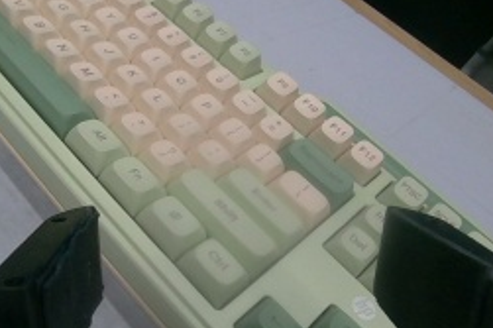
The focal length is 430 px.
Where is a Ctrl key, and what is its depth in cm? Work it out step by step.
Pixel: (211, 266)
Opposite edges: (195, 250), (235, 294)
Apparent size = √((235 − 195)² + (294 − 250)²) = 59 px
Actual size ≈ 2.1 cm
Distance = focal length × actual size / apparent size = 430 × 2.1 / 59 = 15.3 cm
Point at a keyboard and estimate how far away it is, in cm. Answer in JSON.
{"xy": [238, 183], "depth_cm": 17.8}
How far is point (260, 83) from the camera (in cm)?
23.2
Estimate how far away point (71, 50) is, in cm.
20.0
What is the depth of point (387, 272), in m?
0.10
